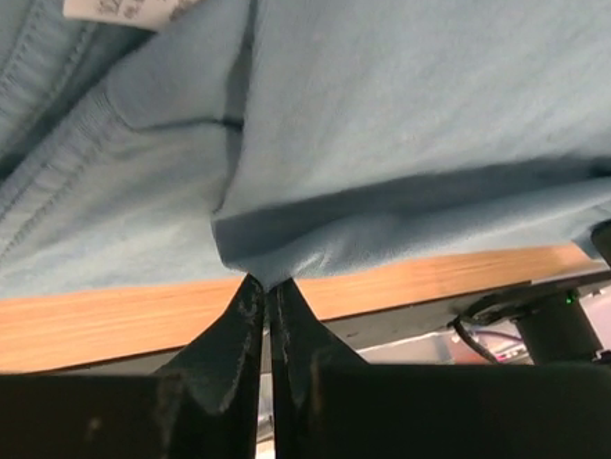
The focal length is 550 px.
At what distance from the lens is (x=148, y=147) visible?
100 mm

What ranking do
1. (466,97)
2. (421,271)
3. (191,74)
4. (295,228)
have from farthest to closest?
(421,271) → (295,228) → (466,97) → (191,74)

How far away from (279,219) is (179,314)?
128 mm

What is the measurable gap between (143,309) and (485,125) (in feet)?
0.53

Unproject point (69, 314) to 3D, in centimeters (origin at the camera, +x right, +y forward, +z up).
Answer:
(-9.5, 21.5, -3.4)

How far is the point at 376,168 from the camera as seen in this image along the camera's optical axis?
0.488 ft

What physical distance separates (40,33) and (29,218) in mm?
41

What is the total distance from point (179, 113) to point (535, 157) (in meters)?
0.13

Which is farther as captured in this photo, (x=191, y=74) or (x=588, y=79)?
(x=588, y=79)

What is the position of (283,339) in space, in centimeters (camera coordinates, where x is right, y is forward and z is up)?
(-0.4, 9.5, -1.9)

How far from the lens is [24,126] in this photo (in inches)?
3.99

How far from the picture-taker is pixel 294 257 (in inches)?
6.04

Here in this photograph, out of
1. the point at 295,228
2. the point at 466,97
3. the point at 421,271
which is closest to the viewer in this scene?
the point at 466,97

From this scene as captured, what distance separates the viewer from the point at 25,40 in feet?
0.29

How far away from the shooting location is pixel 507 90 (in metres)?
0.14

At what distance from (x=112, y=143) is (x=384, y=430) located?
3.10 inches

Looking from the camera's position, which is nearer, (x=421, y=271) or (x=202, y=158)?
(x=202, y=158)

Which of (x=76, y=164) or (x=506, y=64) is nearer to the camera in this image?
(x=76, y=164)

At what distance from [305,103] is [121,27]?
0.128ft

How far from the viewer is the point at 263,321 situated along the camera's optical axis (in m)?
0.11

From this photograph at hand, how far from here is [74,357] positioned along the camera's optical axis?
0.896 feet

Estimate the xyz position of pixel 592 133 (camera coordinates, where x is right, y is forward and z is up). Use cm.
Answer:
(9.5, 18.3, 3.2)

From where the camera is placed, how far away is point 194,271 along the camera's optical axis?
0.645ft
